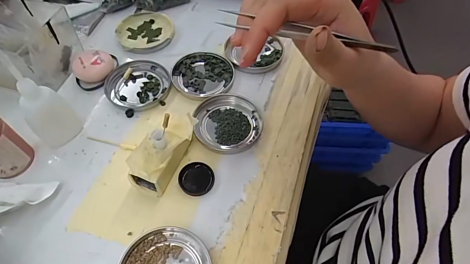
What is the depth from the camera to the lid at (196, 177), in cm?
30.0
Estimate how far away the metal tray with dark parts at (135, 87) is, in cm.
36.5
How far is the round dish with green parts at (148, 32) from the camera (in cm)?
41.8
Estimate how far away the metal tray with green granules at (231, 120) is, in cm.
33.6
